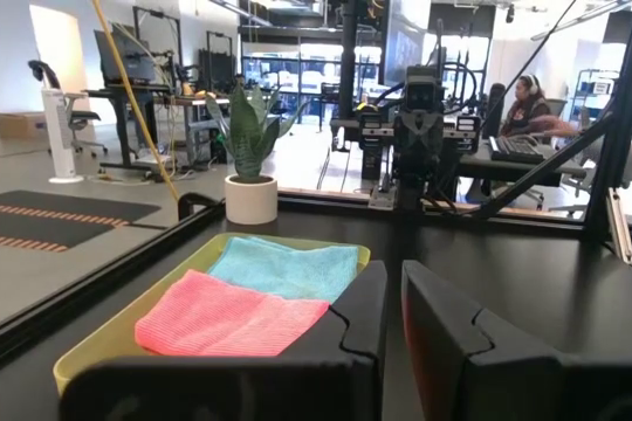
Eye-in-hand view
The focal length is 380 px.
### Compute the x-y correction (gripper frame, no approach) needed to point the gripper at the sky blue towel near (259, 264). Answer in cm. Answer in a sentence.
The gripper should go 12.1 centimetres left and 13.7 centimetres down.

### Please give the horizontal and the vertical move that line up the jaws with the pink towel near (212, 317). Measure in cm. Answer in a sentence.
Shift 13.4 centimetres left and 13.3 centimetres down.

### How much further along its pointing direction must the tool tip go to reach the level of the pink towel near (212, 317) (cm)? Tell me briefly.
17.0 centimetres.

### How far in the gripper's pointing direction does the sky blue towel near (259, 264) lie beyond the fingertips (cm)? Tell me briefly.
Approx. 27.2 centimetres.

